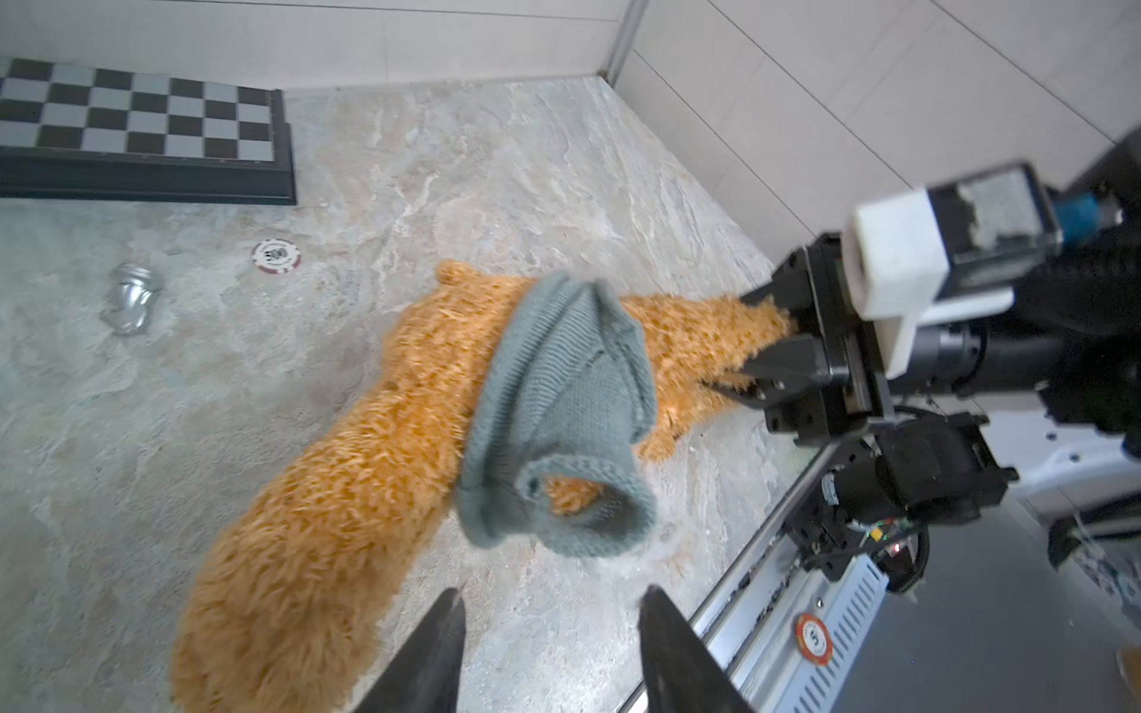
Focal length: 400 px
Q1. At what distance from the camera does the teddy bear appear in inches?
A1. Roughly 5.3 in

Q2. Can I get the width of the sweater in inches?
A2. Roughly 3.0 in

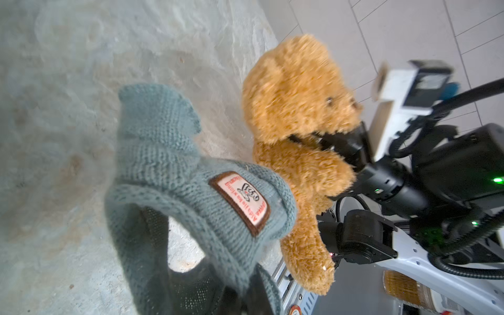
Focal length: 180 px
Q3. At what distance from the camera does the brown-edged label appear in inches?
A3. Roughly 3.4 in

